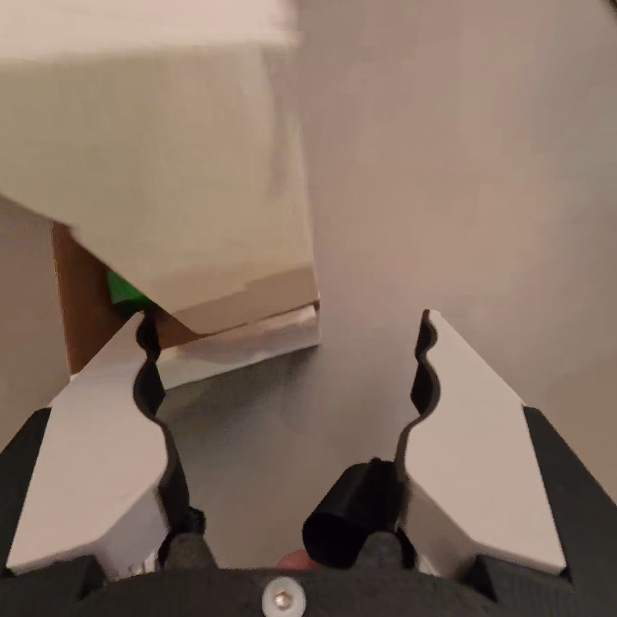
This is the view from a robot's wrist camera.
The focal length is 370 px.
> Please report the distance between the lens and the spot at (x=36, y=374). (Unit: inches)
Around 8.1 in
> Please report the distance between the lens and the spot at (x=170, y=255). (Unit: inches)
Around 3.4 in
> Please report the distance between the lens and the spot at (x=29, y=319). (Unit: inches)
Around 8.5 in
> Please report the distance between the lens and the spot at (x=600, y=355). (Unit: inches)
Around 7.3 in
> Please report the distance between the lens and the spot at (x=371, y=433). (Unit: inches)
Around 7.1 in
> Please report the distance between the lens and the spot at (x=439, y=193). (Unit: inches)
Around 8.8 in
